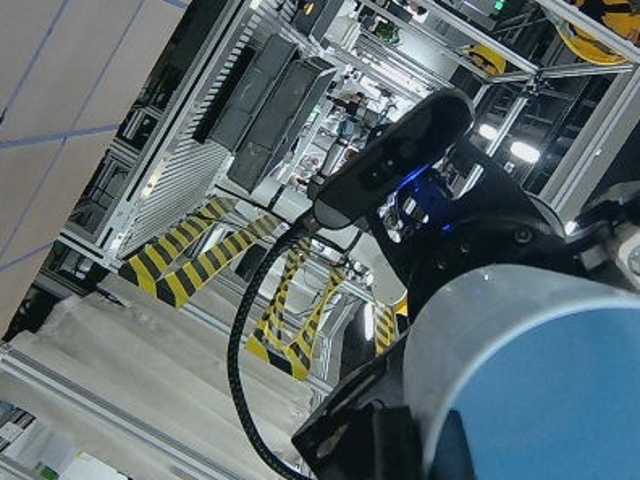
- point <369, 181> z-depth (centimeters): 33.1
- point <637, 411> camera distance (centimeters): 19.3
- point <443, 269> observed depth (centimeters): 30.8
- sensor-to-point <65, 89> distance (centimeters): 98.6
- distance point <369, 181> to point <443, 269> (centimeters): 5.3
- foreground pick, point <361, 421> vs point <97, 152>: point <361, 421>
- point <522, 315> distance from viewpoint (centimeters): 15.1
